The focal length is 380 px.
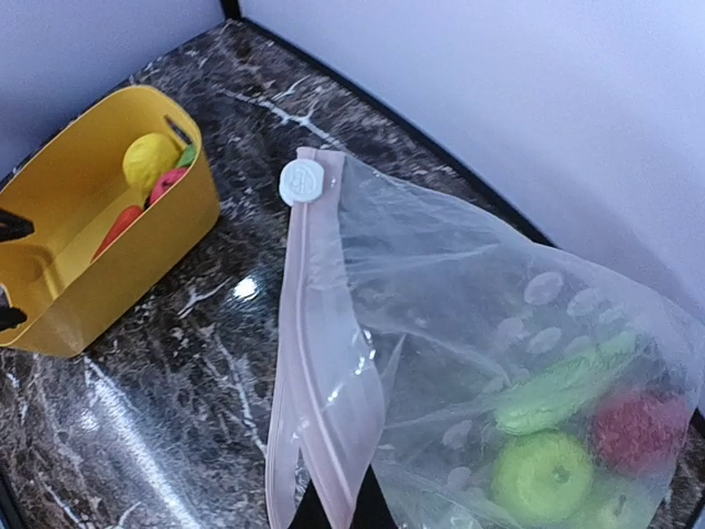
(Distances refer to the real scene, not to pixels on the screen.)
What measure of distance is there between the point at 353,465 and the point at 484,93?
1.316ft

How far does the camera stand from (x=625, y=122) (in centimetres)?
25.2

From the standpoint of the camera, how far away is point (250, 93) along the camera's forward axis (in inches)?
20.30

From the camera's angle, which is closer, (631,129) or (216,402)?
(631,129)

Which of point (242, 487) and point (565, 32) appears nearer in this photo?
point (565, 32)

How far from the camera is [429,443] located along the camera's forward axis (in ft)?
0.908

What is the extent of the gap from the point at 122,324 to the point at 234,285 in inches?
5.62

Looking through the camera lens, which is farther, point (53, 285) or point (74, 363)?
point (53, 285)

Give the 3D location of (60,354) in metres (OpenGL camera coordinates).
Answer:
(-0.308, -0.097, -0.324)

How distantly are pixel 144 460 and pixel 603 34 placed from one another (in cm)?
58.0

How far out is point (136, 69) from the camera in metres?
0.575

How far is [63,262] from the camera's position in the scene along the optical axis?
0.408 m

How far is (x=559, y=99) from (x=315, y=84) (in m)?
0.349

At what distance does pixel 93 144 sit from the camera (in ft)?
1.286

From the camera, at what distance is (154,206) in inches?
11.86

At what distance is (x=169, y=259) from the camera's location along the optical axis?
377 millimetres

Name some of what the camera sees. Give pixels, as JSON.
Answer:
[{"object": "green round fruit", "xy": [542, 476]}, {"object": "white slider", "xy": [300, 182]}]

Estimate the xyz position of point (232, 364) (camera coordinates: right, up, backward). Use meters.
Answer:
(-0.110, -0.100, -0.361)
